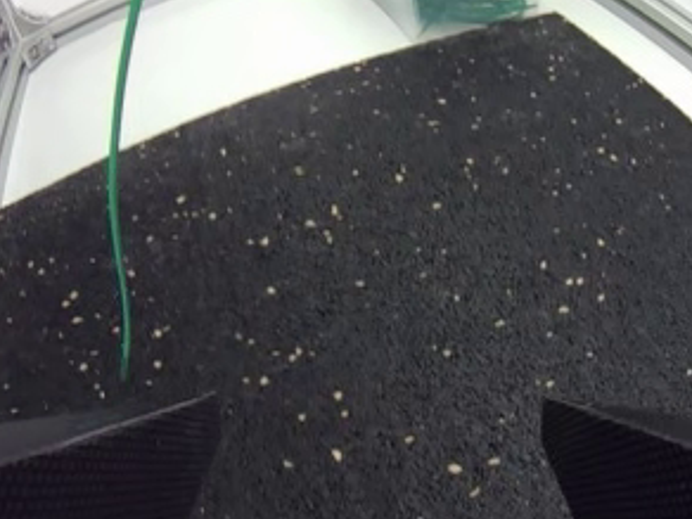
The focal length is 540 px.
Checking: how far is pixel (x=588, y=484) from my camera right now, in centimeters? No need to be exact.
About 8 cm.
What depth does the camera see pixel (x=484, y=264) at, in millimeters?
About 315 mm.
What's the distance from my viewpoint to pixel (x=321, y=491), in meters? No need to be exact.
About 0.25 m.
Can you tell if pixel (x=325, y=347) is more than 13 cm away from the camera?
Yes.
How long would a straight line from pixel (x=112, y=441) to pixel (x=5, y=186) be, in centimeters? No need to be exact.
About 52 cm.
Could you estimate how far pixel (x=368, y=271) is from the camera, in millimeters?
About 325 mm.
